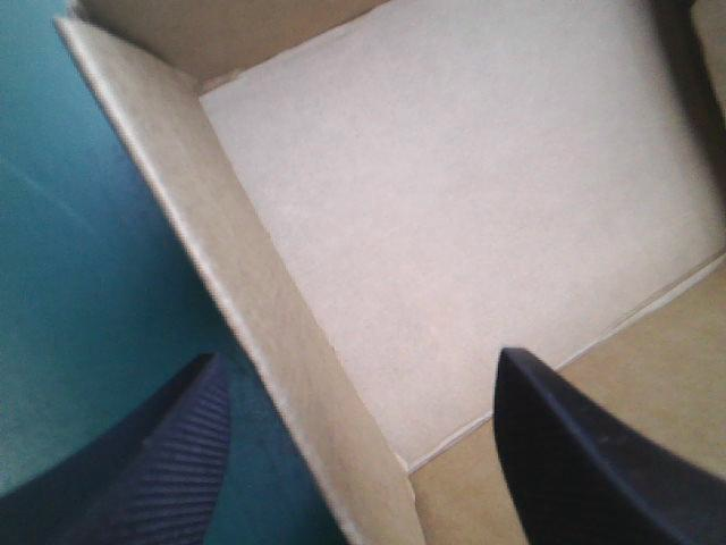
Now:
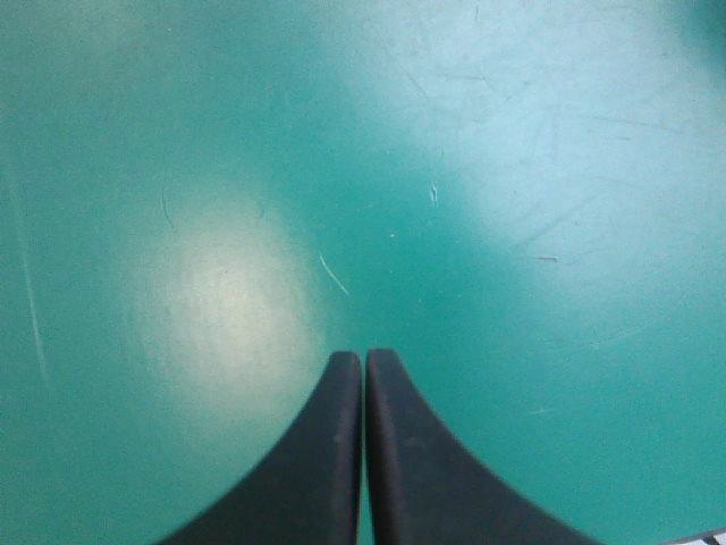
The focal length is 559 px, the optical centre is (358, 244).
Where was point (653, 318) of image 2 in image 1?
out of view
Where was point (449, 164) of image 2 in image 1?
out of view
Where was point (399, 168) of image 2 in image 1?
out of view
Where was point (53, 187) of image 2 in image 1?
out of view
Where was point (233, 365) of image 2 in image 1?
out of view
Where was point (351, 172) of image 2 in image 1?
out of view
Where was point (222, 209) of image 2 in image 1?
out of view
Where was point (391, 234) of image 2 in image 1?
out of view
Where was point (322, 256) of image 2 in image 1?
out of view
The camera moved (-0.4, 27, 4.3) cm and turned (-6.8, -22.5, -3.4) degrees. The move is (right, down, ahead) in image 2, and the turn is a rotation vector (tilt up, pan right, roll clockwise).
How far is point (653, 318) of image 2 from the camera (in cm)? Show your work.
In image 1: out of view, so can't triangulate
Estimated depth ≈ 21.8 cm
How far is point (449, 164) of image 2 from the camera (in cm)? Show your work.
In image 1: out of view, so can't triangulate
Estimated depth ≈ 22.1 cm
